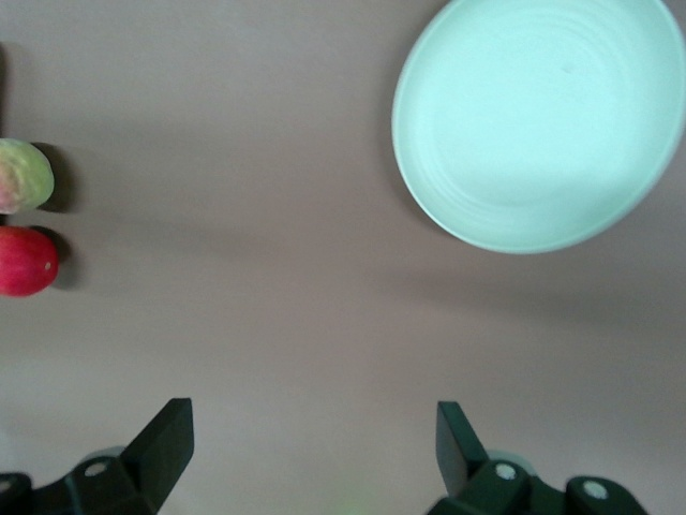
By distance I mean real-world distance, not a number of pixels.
> Give an estimate of the distance between the point at x=616, y=351 and the point at x=10, y=195.
About 62.1cm.
> Estimate how far from the lens the point at x=32, y=98 is.
About 41.7cm.
> What's the camera depth reading for the point at x=617, y=425?
About 45.5cm.
> What's the camera's distance to the point at x=138, y=142?
About 41.8cm.
> Depth of the point at x=10, y=195 from the viewer?
About 39.2cm.
> I'd like the distance from the camera to the point at x=116, y=124.
About 41.4cm.
> If you stretched a string from the point at x=155, y=56 straight to the point at x=32, y=98, how long would it be?
About 14.7cm.
